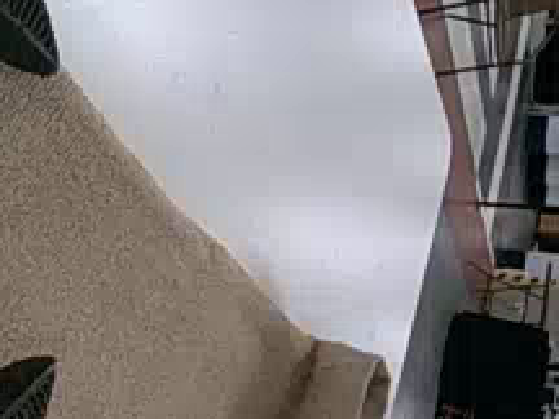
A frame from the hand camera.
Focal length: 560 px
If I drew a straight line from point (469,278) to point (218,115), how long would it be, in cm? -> 536.9 cm.
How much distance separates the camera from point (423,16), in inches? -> 129.9 in.
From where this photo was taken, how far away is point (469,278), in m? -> 5.301 m.
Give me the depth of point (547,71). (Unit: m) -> 7.747 m.
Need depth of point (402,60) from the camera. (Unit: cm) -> 56.2 cm.
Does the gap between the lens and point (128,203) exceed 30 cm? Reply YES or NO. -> NO.
